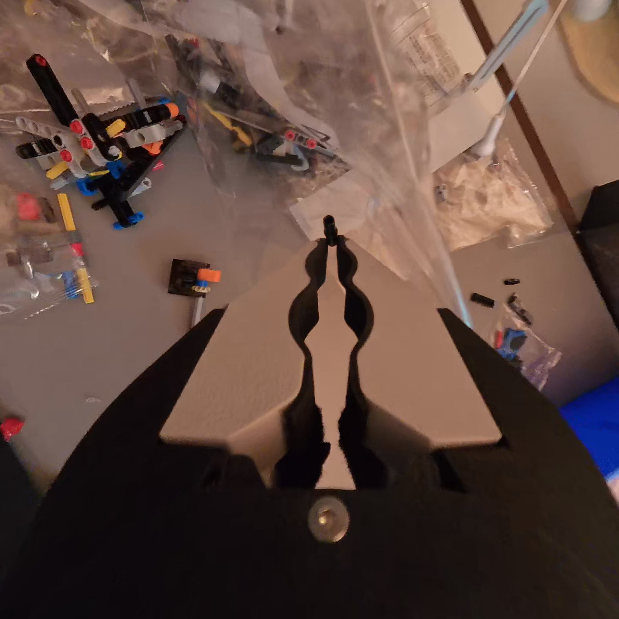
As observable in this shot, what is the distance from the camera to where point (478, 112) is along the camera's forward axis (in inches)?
11.39

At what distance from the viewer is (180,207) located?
25.1cm

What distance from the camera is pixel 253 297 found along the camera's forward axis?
10.1 centimetres

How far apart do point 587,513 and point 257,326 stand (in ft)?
0.23

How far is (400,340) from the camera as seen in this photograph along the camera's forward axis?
8.5cm

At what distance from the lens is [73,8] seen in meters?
0.23

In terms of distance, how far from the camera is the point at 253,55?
0.479ft

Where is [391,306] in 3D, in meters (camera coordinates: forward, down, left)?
(0.095, -0.002, -0.023)

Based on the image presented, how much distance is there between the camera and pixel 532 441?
0.06m

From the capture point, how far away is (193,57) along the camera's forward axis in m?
0.21

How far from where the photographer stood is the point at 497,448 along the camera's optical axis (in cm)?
6.3

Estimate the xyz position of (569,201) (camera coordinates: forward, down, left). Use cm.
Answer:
(36.6, -12.4, -29.4)

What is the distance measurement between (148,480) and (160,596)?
1.8cm

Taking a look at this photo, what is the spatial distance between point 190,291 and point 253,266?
49mm

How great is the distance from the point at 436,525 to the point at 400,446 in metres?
0.02

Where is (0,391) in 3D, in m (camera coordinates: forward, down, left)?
(0.223, 0.045, 0.178)
